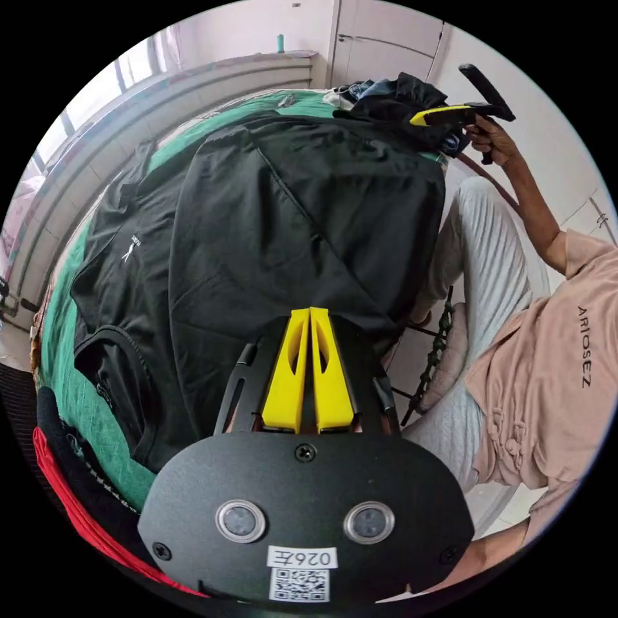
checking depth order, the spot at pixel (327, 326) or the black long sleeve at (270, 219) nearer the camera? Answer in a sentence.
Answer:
The nearer to the camera, of the spot at pixel (327, 326) and the black long sleeve at (270, 219), is the spot at pixel (327, 326).
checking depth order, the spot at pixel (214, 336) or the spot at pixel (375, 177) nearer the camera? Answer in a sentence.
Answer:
The nearer to the camera, of the spot at pixel (214, 336) and the spot at pixel (375, 177), is the spot at pixel (214, 336).
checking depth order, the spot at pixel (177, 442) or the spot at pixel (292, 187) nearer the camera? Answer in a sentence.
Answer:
The nearer to the camera, of the spot at pixel (177, 442) and the spot at pixel (292, 187), is the spot at pixel (177, 442).
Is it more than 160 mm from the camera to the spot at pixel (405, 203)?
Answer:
Yes.
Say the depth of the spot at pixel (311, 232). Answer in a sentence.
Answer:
The depth at the spot at pixel (311, 232) is 234 mm.
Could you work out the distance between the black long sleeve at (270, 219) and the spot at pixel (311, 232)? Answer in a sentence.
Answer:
As the crow flies, the black long sleeve at (270, 219) to the spot at pixel (311, 232) is 61 mm.
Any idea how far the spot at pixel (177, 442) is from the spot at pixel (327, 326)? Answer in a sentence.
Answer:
Measured point to point, the spot at pixel (177, 442) and the spot at pixel (327, 326) are 234 mm apart.
